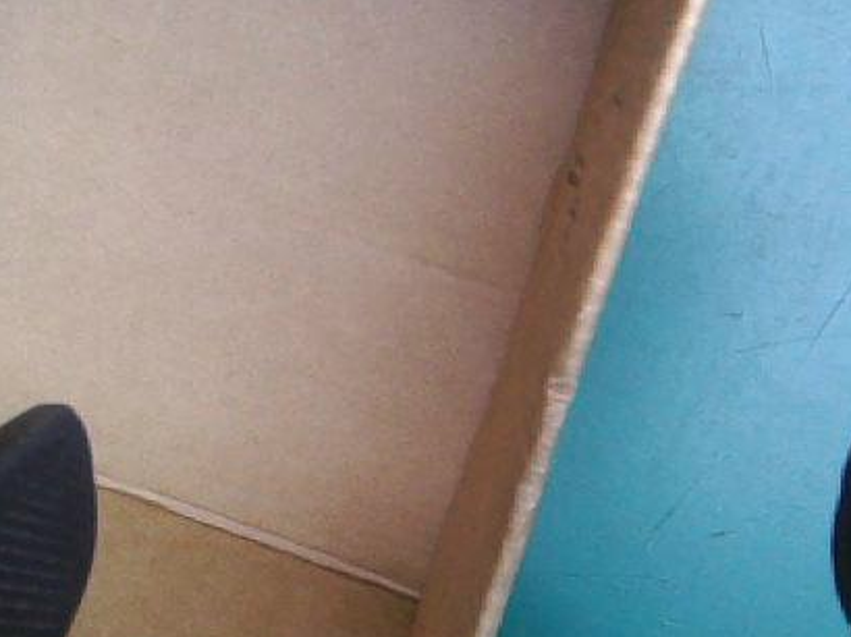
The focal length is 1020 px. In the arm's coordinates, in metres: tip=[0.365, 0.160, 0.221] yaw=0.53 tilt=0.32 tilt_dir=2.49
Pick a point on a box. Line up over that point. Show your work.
Box: pixel (235, 90)
Spot straight below the gripper: (522, 326)
Offset right in the picture ≈ -0.074 m
Offset up in the picture ≈ 0.054 m
Picture right, in the arm's axes = (cos(yaw), sin(yaw)) = (cos(0.53), sin(0.53)) = (0.863, 0.506)
Picture up, in the arm's axes = (-sin(yaw), cos(yaw)) = (-0.506, 0.863)
Move = offset right × picture right + offset up × picture up = -0.074 × (0.863, 0.506) + 0.054 × (-0.506, 0.863) = (-0.091, 0.009) m
New position = tip + move = (0.365, 0.160) + (-0.091, 0.009) = (0.274, 0.169) m
Distance to move = √((-0.091)² + 0.009²) = 0.091 m
Lined up already (within 0.02 m)? 0.091 ≥ 0.02, so no
